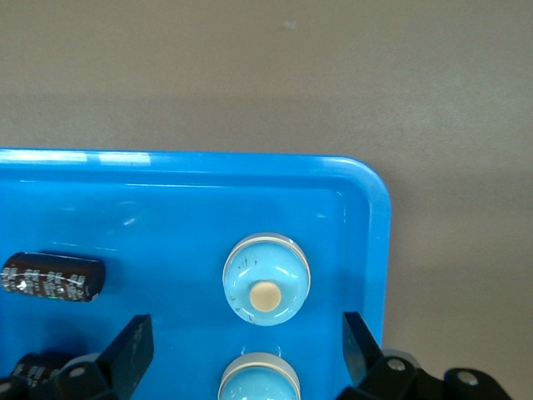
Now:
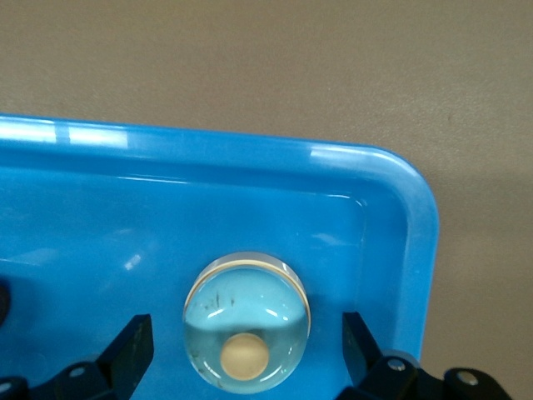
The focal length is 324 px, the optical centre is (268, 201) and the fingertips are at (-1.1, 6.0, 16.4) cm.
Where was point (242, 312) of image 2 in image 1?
[263, 269]
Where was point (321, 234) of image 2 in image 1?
[314, 217]
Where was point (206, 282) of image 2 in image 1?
[237, 252]
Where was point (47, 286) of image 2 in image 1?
[127, 261]
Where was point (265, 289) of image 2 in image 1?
[277, 255]
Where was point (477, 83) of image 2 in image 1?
[420, 105]
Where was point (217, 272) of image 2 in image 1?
[245, 245]
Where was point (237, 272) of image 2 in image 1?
[258, 244]
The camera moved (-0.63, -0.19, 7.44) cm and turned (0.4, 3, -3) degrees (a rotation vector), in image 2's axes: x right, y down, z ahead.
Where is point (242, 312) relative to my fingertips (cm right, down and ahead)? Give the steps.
Same point in image 1: (263, 269)
Lens distortion: small
Without the rotation = (263, 269) rotated by (-0.4, -3, 3) degrees = (242, 271)
Parallax in y = 271 - 312 = -41 px
Pixels from centre = 271 - 201 = 70 px
Depth = (focal length * move down - pixels from centre * move ahead) / parallax = (324 * (-0.19) - 70 * 7.44) / (-41) = (-61.56 - 520.8) / (-41) = -582.36 / (-41) = 14.2 cm
Right of the camera = (x - centre x) * depth / focal length = (242 - 268) * 14.2 / 324 = -1.1 cm
Down from the camera = (y - centre y) * depth / focal length = (312 - 201) * 14.2 / 324 = 4.9 cm
Offset = (right, down, depth) - fingertips = (-1.1, 4.9, 14.2) - (-1.1, 6.0, 16.4) = (0.0, -1.1, -2.2) cm
Between the fingers? maybe
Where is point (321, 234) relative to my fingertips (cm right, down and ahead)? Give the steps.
Same point in image 1: (314, 217)
Lens distortion: small
Without the rotation = (314, 217) rotated by (-0.4, -3, 3) degrees = (296, 221)
Parallax in x = 296 - 321 = -25 px
Pixels from centre = 296 - 268 = 28 px
Depth = (focal length * move right - pixels from centre * move ahead) / parallax = (324 * (-0.63) - 28 * 7.44) / (-25) = (-204.12 - 208.32) / (-25) = -412.44 / (-25) = 16.5 cm
Right of the camera = (x - centre x) * depth / focal length = (321 - 268) * 16.5 / 324 = 2.7 cm
Down from the camera = (y - centre y) * depth / focal length = (234 - 201) * 16.5 / 324 = 1.7 cm
Offset = (right, down, depth) - fingertips = (2.7, 1.7, 16.5) - (-1.1, 6.0, 16.4) = (3.8, -4.3, 0.1) cm
Between the fingers? no
